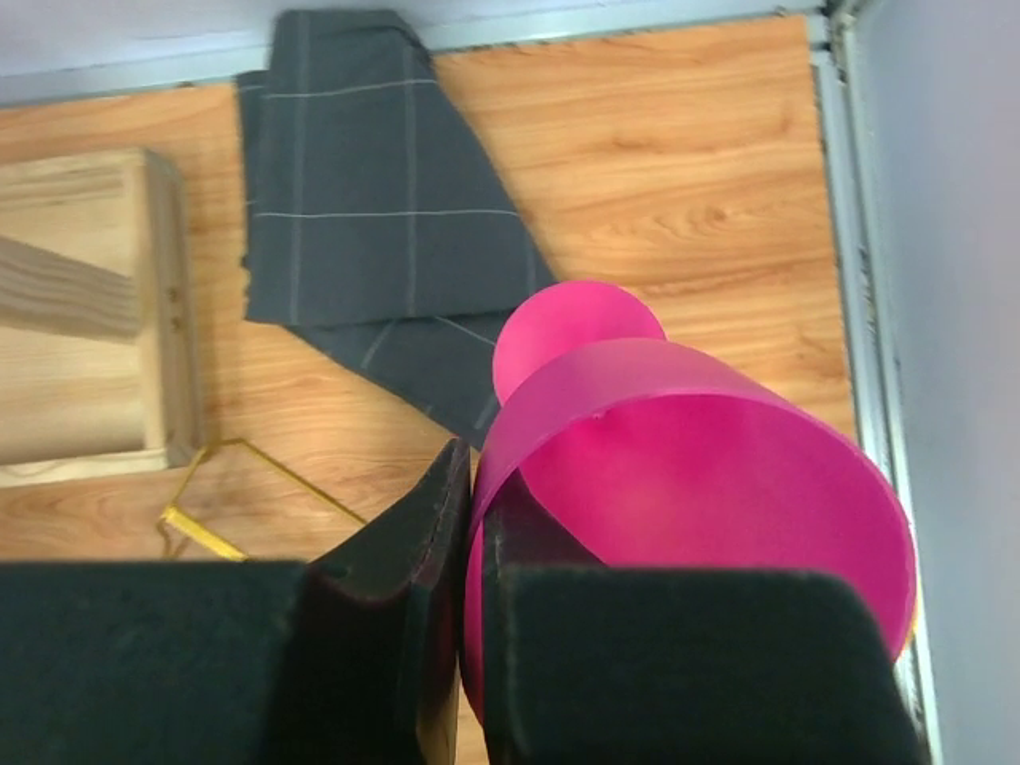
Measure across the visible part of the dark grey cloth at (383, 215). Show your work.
Physical size ≈ 20.9 cm
Edges: (312, 344), (448, 101)
Size in pixels = √((448 − 312)² + (344 − 101)²) = 278 px
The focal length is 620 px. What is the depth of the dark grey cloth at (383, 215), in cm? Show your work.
Distance from the camera = focal length × physical size ÷ size in pixels = 620 × 20.9 ÷ 278 = 46.6 cm
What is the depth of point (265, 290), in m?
0.454
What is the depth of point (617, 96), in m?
0.486
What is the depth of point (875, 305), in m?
0.493
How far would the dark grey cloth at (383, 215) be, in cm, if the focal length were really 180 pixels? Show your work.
Distance from the camera = focal length × physical size ÷ size in pixels = 180 × 20.9 ÷ 278 = 13.5 cm
